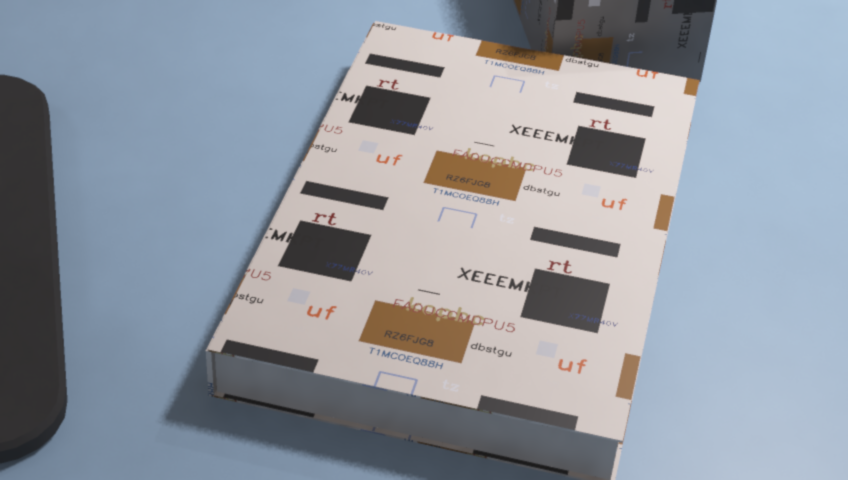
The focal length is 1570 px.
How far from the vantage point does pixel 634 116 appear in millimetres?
659

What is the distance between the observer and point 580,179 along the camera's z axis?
2.055 ft

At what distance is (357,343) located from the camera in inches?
21.73

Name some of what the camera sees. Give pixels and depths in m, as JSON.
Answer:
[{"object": "book", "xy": [467, 253], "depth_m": 0.590}]

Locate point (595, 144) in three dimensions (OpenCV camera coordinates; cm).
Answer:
(7.1, -3.9, 64.4)

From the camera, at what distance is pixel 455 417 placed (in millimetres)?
540

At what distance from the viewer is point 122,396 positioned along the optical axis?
1.840 ft

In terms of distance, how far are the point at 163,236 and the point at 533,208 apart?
14.8cm

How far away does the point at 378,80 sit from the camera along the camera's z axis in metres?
0.67

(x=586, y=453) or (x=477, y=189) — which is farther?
(x=477, y=189)

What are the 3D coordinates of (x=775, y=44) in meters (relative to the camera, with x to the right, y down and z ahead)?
(0.168, -0.093, 0.748)

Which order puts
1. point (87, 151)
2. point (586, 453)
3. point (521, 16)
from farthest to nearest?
point (521, 16)
point (87, 151)
point (586, 453)

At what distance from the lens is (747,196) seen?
0.66 m

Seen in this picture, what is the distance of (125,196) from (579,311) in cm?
19.9

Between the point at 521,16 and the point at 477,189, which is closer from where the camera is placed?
the point at 477,189

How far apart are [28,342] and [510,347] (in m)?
0.17

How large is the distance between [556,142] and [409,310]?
118mm

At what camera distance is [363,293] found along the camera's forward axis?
1.874 ft
